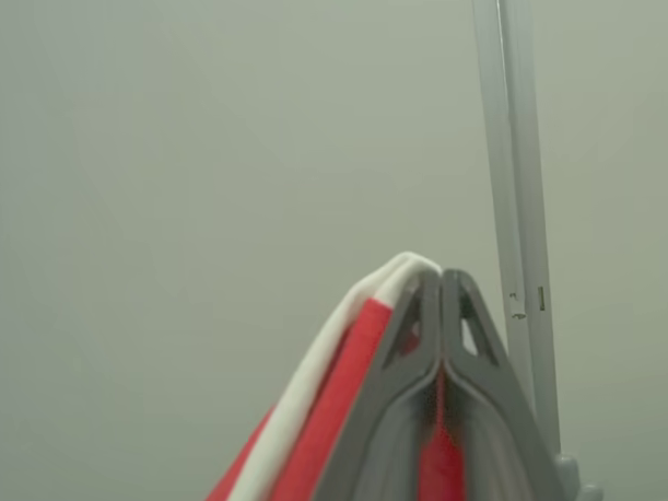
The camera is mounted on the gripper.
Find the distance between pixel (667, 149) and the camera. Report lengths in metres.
Around 0.658 metres.
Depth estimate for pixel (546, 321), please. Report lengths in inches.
Approximately 27.6 inches.
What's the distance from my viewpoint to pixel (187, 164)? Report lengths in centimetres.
Roughly 67.6 centimetres from the viewpoint.
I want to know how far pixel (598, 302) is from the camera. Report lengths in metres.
Looks like 0.694 metres.
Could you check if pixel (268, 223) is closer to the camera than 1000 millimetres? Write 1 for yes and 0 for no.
1
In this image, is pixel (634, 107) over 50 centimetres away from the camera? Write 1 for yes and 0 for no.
1
